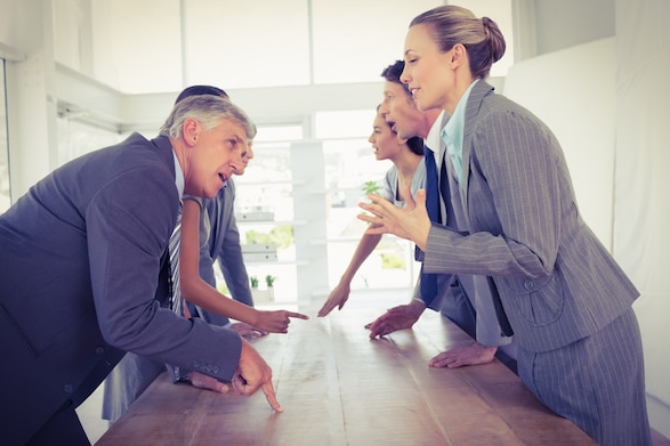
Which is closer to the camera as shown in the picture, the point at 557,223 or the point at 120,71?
the point at 557,223

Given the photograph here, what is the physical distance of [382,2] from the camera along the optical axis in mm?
5908

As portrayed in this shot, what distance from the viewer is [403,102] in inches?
91.6

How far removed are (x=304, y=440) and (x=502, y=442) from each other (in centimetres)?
36

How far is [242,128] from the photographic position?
1521mm

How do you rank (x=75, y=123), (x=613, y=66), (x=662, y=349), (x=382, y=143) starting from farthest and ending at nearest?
(x=75, y=123) > (x=613, y=66) > (x=662, y=349) > (x=382, y=143)

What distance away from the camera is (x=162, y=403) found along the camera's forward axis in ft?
4.41

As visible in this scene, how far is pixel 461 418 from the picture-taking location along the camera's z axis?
1.16 metres

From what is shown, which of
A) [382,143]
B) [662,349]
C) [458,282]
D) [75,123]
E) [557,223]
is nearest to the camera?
[557,223]

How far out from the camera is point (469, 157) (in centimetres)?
128

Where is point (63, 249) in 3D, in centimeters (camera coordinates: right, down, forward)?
(-58, 6, 126)

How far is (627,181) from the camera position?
343 cm

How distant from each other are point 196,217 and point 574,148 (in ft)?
11.8

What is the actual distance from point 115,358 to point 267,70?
493 cm

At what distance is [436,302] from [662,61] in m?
1.97

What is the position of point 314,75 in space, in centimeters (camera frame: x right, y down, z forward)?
(-21, -151, 604)

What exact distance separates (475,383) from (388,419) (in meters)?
0.31

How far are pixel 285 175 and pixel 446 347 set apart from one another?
4424 mm

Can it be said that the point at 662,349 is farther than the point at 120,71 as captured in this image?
No

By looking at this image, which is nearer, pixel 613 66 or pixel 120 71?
pixel 613 66

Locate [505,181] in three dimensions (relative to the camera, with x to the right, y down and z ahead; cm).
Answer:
(34, -8, 118)

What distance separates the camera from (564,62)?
479 centimetres

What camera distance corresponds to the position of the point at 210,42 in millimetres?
5986
